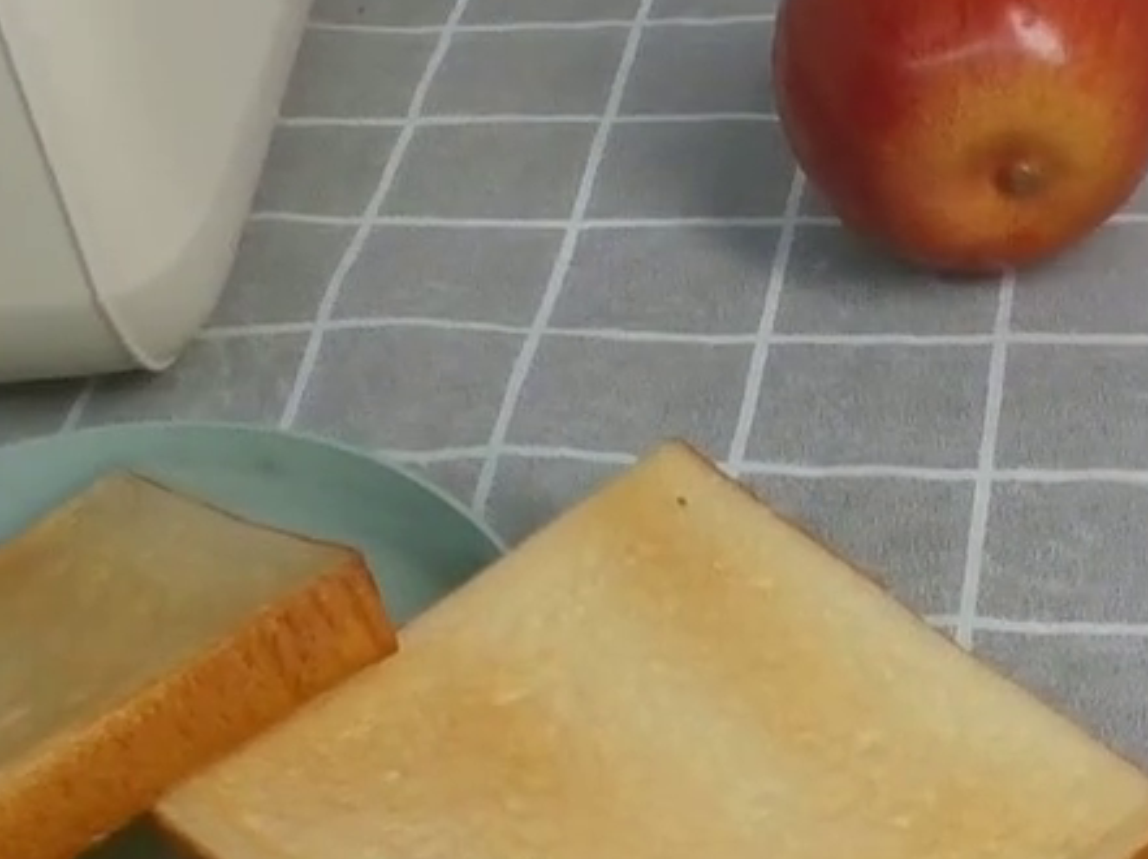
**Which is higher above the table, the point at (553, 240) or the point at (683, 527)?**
the point at (683, 527)

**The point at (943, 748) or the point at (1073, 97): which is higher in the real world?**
the point at (1073, 97)

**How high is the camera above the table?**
31.0 centimetres

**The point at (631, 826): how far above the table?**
3.4 centimetres

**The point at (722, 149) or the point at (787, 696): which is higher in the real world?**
the point at (787, 696)

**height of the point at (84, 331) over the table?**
3.4 centimetres

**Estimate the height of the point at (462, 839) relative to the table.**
3.9 centimetres

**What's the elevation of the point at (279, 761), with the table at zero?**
4.5 centimetres

